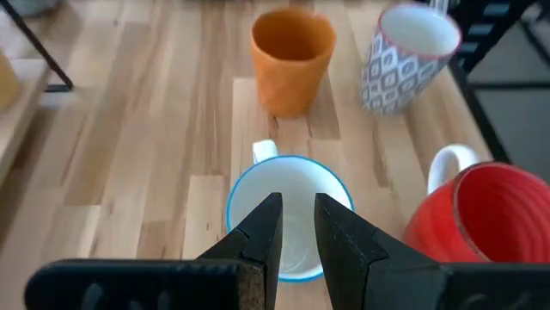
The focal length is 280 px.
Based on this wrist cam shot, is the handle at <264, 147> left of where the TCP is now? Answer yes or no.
Yes.
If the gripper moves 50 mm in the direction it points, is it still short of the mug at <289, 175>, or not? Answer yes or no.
Yes.
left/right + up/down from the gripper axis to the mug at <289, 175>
1 mm left, then 28 mm down.
